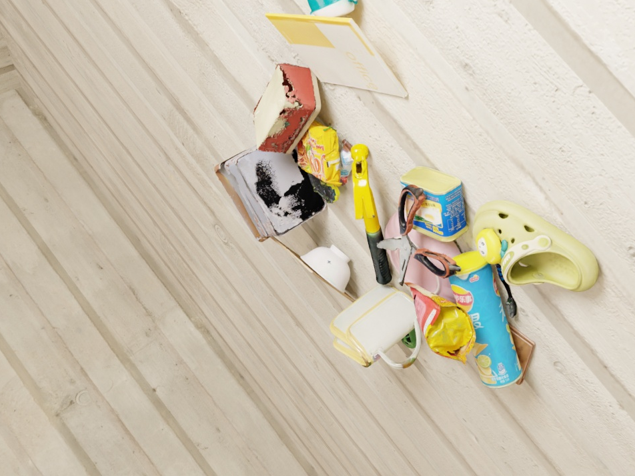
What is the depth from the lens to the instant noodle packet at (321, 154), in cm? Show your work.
Edge pixels: (318, 122), (322, 181)
Real span parallel to the image plane: about 10.4 cm
Apparent span = sqrt((322 - 318)^2 + (181 - 122)^2) = 59 px
Focal length: about 610 px
Depth = focal length * real span / apparent span = 610 * 10.4 / 59 = 107.5 cm
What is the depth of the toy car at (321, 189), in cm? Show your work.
Edge pixels: (308, 178), (339, 193)
Real span parallel to the image plane: about 6.6 cm
Apparent span = sqrt((339 - 308)^2 + (193 - 178)^2) = 34 px
Depth = focal length * real span / apparent span = 610 * 6.6 / 34 = 118.4 cm
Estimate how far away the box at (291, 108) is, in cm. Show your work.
Edge pixels: (308, 68), (266, 151)
Real span parallel to the image plane: about 15.9 cm
Apparent span = sqrt((308 - 266)^2 + (151 - 68)^2) = 93 px
Depth = focal length * real span / apparent span = 610 * 15.9 / 93 = 104.3 cm
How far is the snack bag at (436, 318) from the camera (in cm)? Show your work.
Edge pixels: (405, 283), (464, 363)
Real span parallel to the image plane: about 15.9 cm
Apparent span = sqrt((464 - 405)^2 + (363 - 283)^2) = 99 px
Depth = focal length * real span / apparent span = 610 * 15.9 / 99 = 98.0 cm
